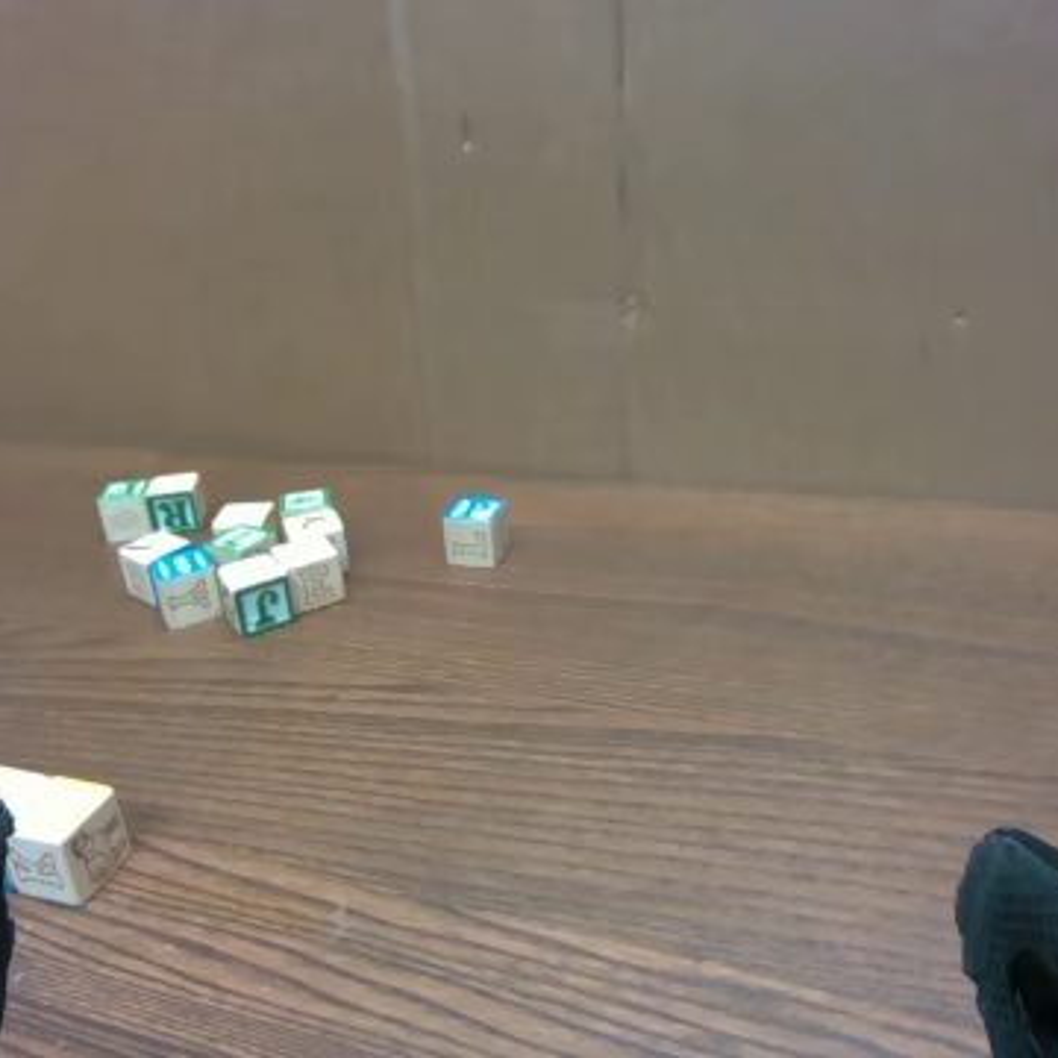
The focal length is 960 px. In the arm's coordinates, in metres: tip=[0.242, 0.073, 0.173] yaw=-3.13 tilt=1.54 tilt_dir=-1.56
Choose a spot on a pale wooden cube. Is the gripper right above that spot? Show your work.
Pale wooden cube: pixel (310, 556)
Where the gripper would land: below the image
Error right in the image ≈ -0.118 m
Error up in the image ≈ 0.383 m
Image right, in the arm's axes = (cos(yaw), sin(yaw)) = (cos(-3.13), sin(-3.13)) = (-1.000, -0.012)
Image up, in the arm's axes = (-sin(yaw), cos(yaw)) = (0.012, -1.000)
Move = error right × image right + error up × image up = -0.118 × (-1.000, -0.012) + 0.383 × (0.012, -1.000) = (0.123, -0.382) m
Goal = tip + move = (0.242, 0.073) + (0.123, -0.382) = (0.365, -0.309) m
Length of the move = √(0.123² + (-0.382)²) = 0.401 m
Lined up (within 0.02 m)? 0.401 ≥ 0.02, so no
